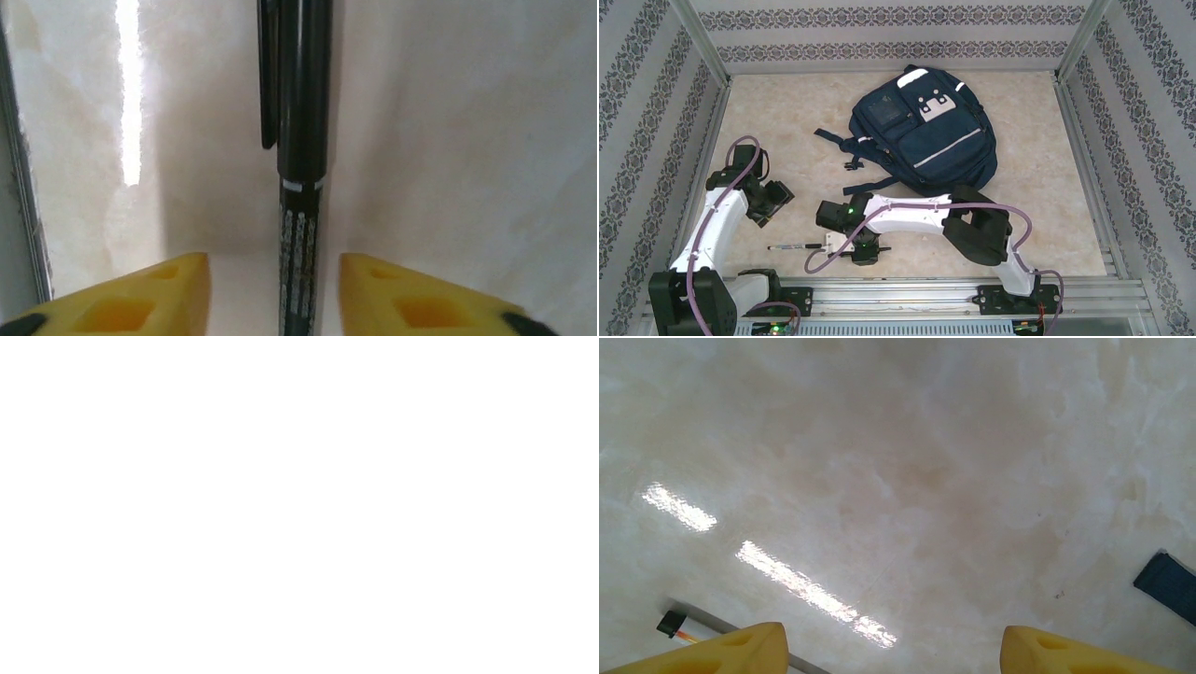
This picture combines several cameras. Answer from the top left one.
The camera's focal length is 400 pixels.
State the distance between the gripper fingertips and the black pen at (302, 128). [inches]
1.5
